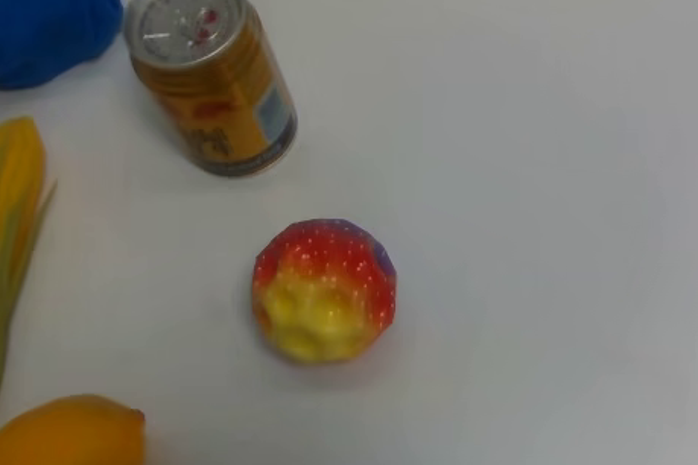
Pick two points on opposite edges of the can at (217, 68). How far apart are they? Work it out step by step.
True size ≈ 5.7 cm
Endpoints: (162, 105), (264, 37)
Size in pixels = √((264 − 162)² + (105 − 37)²) = 123 px
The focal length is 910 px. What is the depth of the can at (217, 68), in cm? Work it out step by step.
Depth = focal length × true size / size in pixels = 910 × 5.7 / 123 = 42.2 cm
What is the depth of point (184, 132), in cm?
45.0
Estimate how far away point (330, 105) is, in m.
0.514
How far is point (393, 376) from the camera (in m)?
0.438
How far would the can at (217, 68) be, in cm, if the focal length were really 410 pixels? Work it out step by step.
Depth = focal length × true size / size in pixels = 410 × 5.7 / 123 = 19.0 cm
